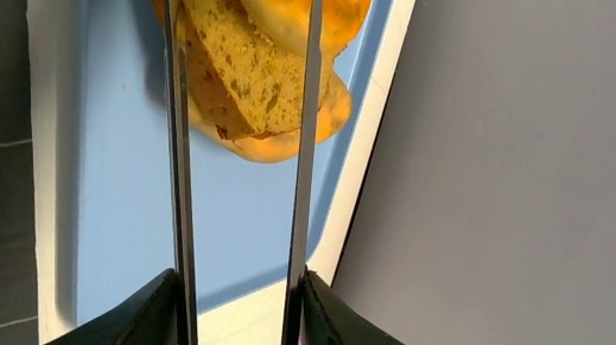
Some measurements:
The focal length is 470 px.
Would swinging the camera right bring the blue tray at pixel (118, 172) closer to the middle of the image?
no

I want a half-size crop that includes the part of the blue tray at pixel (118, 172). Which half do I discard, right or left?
right

